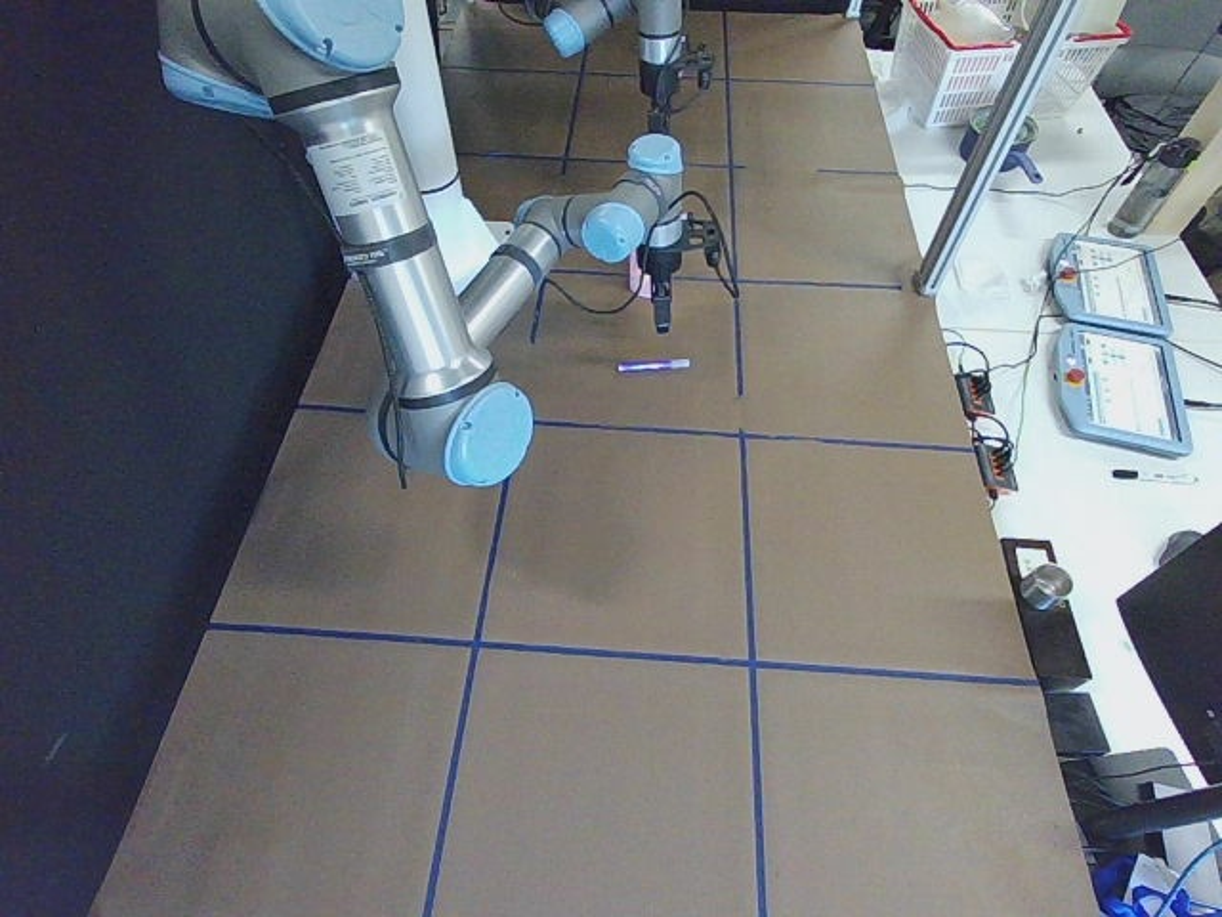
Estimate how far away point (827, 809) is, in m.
0.901
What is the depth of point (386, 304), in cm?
69.3
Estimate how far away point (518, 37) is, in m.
2.057
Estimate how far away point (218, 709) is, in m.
0.973
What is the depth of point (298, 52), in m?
0.565
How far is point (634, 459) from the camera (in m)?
1.209
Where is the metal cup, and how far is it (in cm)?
(1047, 585), 109.2 cm
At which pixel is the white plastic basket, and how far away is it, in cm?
(953, 60), 180.5 cm
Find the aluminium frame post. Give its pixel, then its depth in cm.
(978, 190), 123.6 cm
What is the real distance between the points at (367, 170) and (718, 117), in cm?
142.7
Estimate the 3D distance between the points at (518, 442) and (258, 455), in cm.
78.5
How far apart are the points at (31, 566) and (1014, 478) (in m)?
1.488
